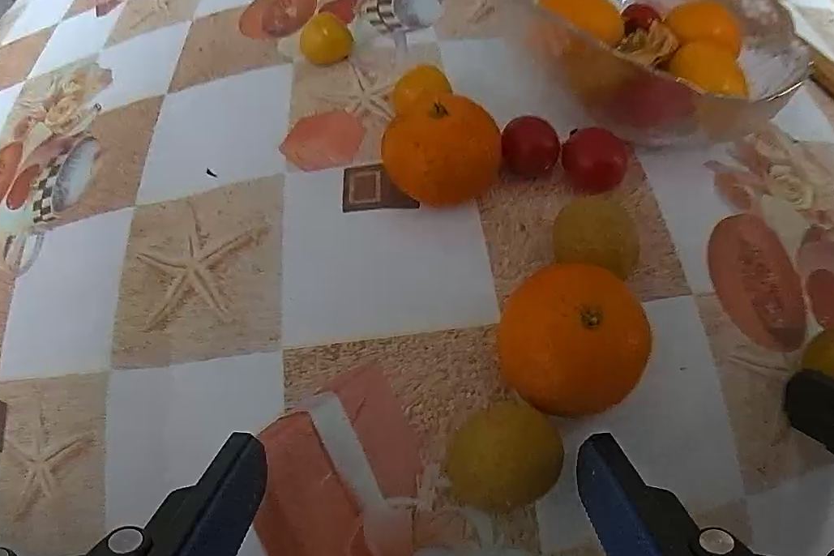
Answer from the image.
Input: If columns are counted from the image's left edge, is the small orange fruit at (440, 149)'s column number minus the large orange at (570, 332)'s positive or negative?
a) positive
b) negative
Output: b)
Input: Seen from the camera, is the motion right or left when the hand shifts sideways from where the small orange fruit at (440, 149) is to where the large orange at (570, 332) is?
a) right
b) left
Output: a)
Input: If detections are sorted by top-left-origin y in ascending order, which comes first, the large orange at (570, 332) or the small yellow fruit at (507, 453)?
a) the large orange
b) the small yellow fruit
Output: a)
